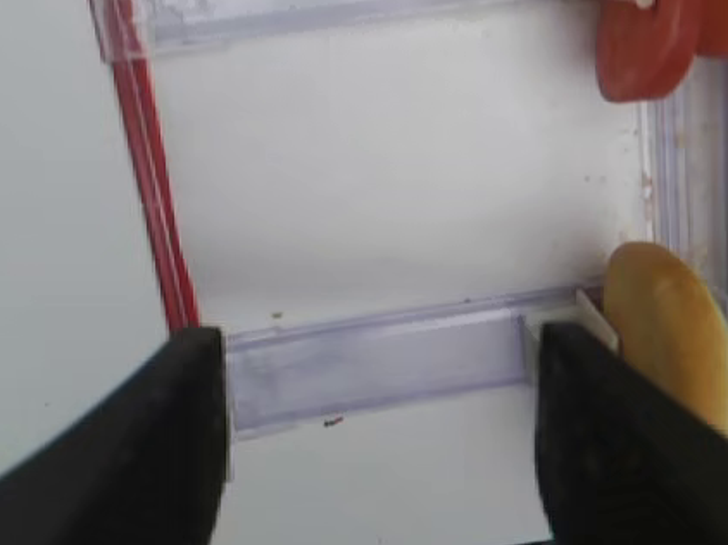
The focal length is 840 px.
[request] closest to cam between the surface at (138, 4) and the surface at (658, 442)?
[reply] It looks like the surface at (658, 442) is nearer.
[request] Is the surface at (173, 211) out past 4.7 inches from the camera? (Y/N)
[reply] Y
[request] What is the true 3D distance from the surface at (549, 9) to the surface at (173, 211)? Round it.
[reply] My estimate is 5 inches.
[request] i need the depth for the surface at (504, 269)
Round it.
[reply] Roughly 11 inches.
